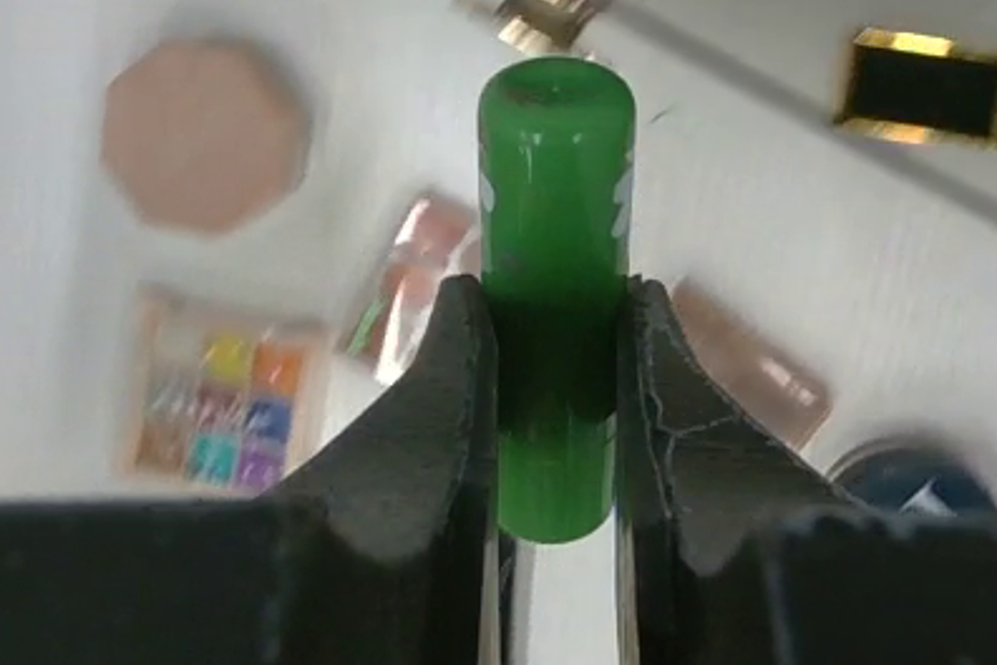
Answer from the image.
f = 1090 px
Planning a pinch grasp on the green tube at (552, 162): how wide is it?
Around 1.5 centimetres, I'd say.

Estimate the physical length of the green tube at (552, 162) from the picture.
Estimated 6.0 centimetres.

